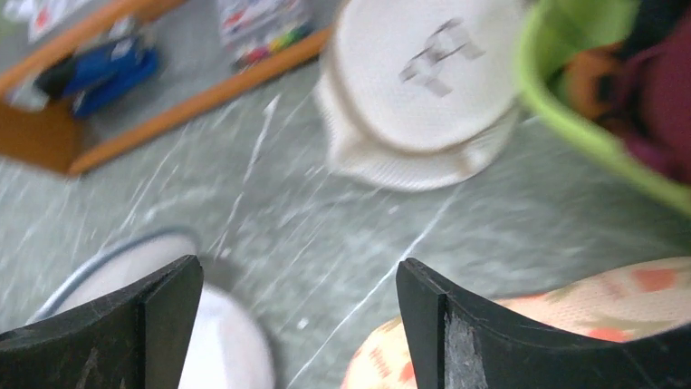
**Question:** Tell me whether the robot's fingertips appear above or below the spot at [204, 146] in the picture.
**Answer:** Below.

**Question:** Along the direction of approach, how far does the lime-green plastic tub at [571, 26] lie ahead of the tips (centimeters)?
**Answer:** 19.7 cm.

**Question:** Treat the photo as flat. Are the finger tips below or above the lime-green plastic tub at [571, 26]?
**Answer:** Below.

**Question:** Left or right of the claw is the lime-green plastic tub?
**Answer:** Right.

